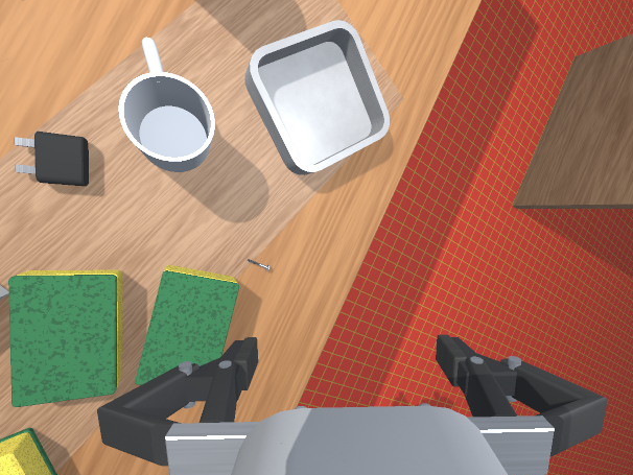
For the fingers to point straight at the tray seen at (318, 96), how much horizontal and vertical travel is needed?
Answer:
0.018m to the left and 0.175m up to line up with the tray seen at (318, 96).
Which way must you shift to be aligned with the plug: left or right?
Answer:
My answer: left.
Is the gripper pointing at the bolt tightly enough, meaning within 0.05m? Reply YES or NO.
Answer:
NO.
